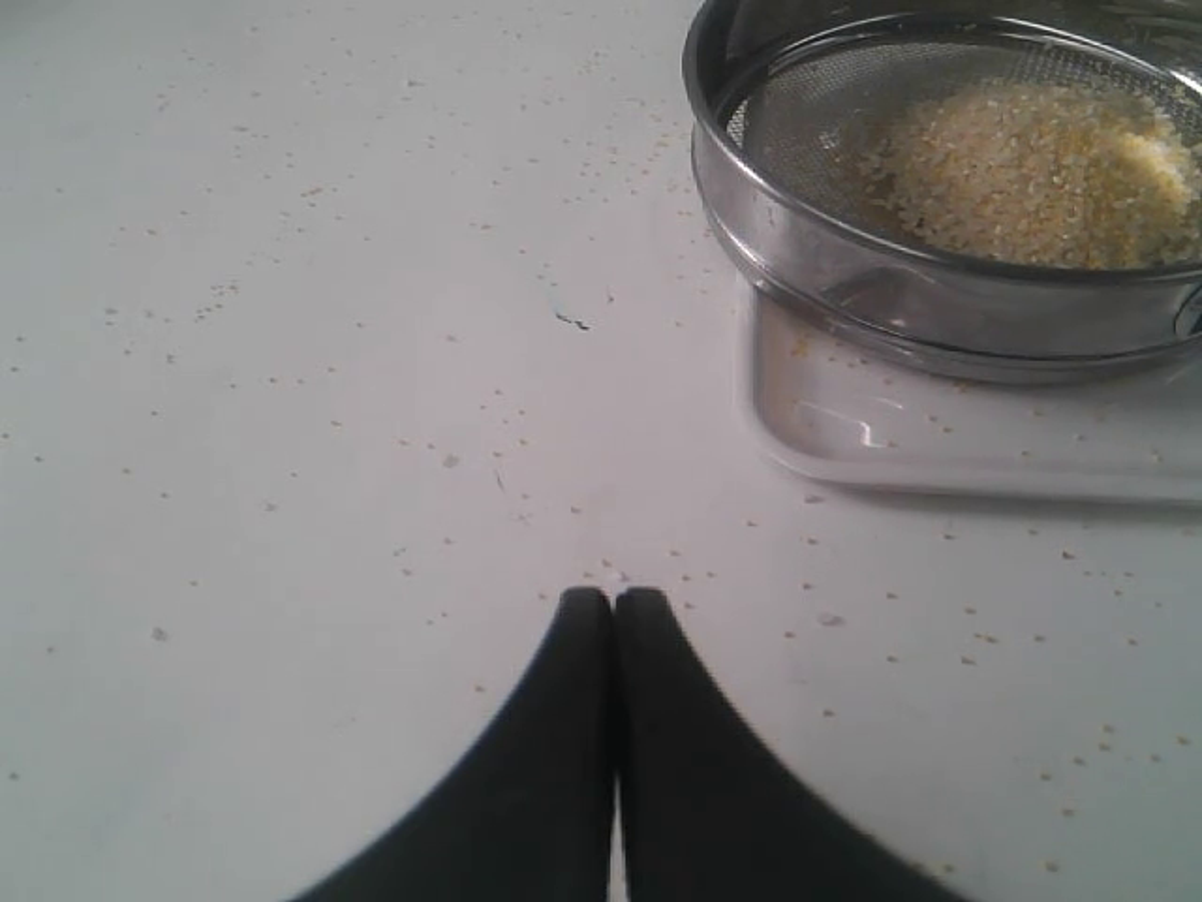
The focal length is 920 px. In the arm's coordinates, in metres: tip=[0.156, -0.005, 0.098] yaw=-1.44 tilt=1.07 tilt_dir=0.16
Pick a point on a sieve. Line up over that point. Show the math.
Sieve: pixel (883, 282)
Where the gripper would land: (629, 888)
Gap right in the picture ≈ 0.074 m
Gap up in the picture ≈ 0.140 m
Picture right, in the arm's axes = (cos(yaw), sin(yaw)) = (cos(-1.44), sin(-1.44)) = (0.130, -0.991)
Picture up, in the arm's axes = (-sin(yaw), cos(yaw)) = (0.991, 0.130)
Move = gap right · picture right + gap up · picture up = 0.074 · (0.130, -0.991) + 0.140 · (0.991, 0.130) = (0.148, -0.055) m
Goal = tip + move = (0.156, -0.005) + (0.148, -0.055) = (0.304, -0.060) m
Length of the move = √(0.148² + (-0.055)²) = 0.158 m
Already lined up (within 0.02 m)? 0.158 ≥ 0.02, so no
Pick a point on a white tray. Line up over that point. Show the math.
White tray: pixel (902, 442)
Where the gripper would land: (629, 888)
Gap right in the picture ≈ 0.083 m
Gap up in the picture ≈ 0.118 m
Picture right, in the arm's axes = (cos(yaw), sin(yaw)) = (cos(-1.44), sin(-1.44)) = (0.130, -0.991)
Picture up, in the arm's axes = (-sin(yaw), cos(yaw)) = (0.991, 0.130)
Move = gap right · picture right + gap up · picture up = 0.083 · (0.130, -0.991) + 0.118 · (0.991, 0.130) = (0.128, -0.067) m
Goal = tip + move = (0.156, -0.005) + (0.128, -0.067) = (0.284, -0.072) m
Length of the move = √(0.128² + (-0.067)²) = 0.144 m
Already lined up (within 0.02 m)? 0.144 ≥ 0.02, so no
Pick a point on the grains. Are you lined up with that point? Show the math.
Grains: pixel (1024, 179)
Where the gripper would land: (629, 888)
Gap right in the picture ≈ 0.132 m
Gap up in the picture ≈ 0.200 m
Picture right, in the arm's axes = (cos(yaw), sin(yaw)) = (cos(-1.44), sin(-1.44)) = (0.130, -0.991)
Picture up, in the arm's axes = (-sin(yaw), cos(yaw)) = (0.991, 0.130)
Move = gap right · picture right + gap up · picture up = 0.132 · (0.130, -0.991) + 0.200 · (0.991, 0.130) = (0.215, -0.105) m
Goal = tip + move = (0.156, -0.005) + (0.215, -0.105) = (0.371, -0.110) m
Length of the move = √(0.215² + (-0.105)²) = 0.239 m
Lined up (within 0.02 m)? 0.239 ≥ 0.02, so no
